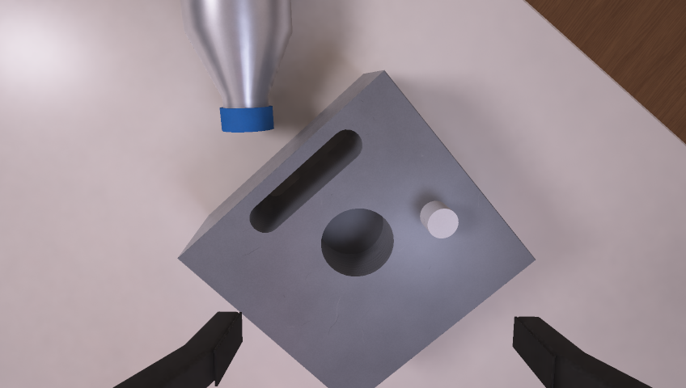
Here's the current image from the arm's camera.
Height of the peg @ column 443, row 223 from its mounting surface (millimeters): 14 millimeters
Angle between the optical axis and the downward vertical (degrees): 17 degrees
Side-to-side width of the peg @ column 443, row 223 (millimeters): 16 millimeters
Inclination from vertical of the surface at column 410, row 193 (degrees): 90 degrees
